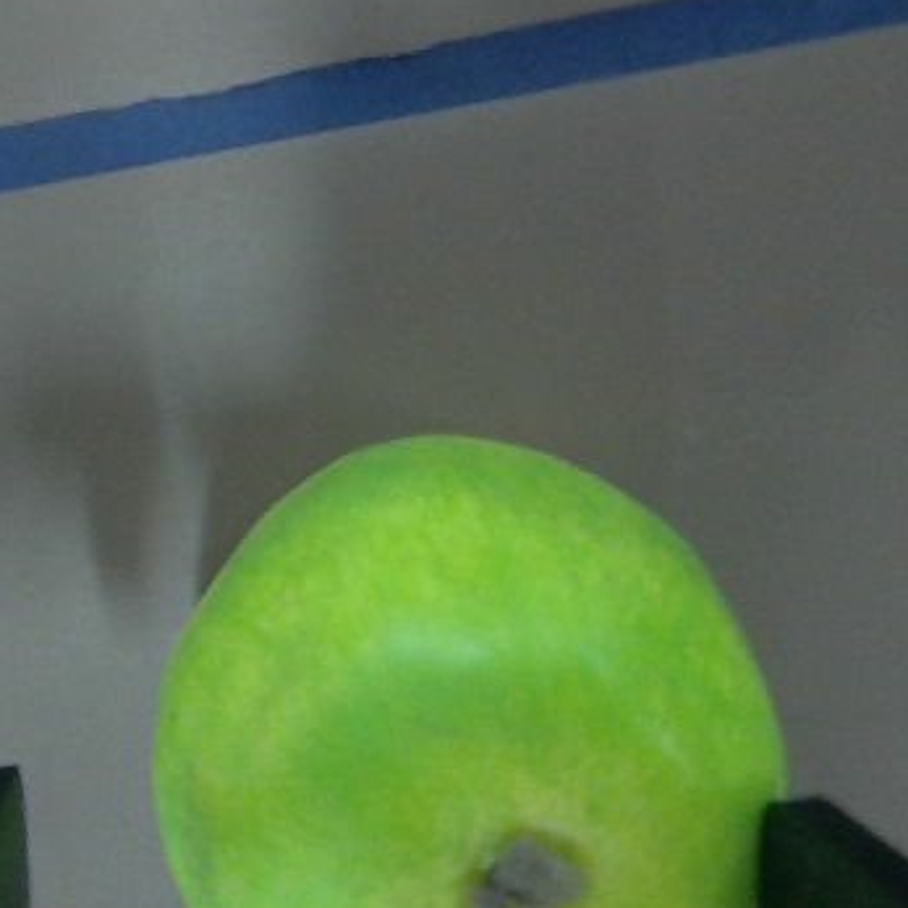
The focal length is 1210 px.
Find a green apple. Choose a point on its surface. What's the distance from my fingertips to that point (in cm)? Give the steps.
Where the fingertips would meet: at (386, 790), depth ≈ 16.0 cm
Green apple: at (469, 731), depth ≈ 13.0 cm
Ahead = object depth − fingertip depth = 13.0 − 16.0 = -3.0 cm
Right of the fingertips ≈ 0.7 cm
Down from the fingertips ≈ -1.7 cm
Distance = √(ahead² + right² + down²) = √((-3.0)² + 0.7² + (-1.7)²) = 3.5 cm
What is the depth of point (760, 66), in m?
0.179
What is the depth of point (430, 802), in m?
0.129
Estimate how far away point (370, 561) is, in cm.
13.9
